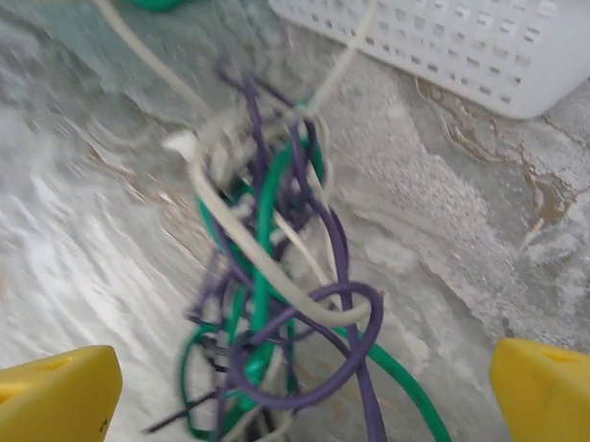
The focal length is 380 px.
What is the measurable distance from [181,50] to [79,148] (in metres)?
0.10

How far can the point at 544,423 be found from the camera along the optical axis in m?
0.07

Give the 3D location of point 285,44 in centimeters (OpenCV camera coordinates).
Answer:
(-0.6, -12.1, 25.9)

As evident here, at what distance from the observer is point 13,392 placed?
0.236 feet

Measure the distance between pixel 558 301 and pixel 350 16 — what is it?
0.18 metres

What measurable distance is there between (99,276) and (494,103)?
222mm

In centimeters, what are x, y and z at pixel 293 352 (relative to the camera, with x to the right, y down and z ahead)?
(-0.1, 5.5, 15.7)

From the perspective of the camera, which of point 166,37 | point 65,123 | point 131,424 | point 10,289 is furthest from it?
point 166,37

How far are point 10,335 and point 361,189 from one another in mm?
177

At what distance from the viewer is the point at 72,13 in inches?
11.71

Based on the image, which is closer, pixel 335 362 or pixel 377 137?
pixel 335 362

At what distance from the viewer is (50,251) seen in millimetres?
190

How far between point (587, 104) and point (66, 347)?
0.981ft

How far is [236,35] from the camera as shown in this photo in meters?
0.27

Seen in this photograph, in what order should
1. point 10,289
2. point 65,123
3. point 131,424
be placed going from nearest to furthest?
1. point 131,424
2. point 10,289
3. point 65,123

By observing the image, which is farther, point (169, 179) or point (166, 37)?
point (166, 37)

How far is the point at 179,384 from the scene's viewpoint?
0.15 meters

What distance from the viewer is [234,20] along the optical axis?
0.28 m

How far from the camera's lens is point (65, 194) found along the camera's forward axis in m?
0.21

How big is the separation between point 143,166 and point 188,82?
0.07 m

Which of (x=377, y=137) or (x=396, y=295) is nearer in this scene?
(x=396, y=295)

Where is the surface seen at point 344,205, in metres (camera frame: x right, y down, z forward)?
(0.025, -0.008, 0.191)

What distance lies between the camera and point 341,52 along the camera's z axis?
250mm
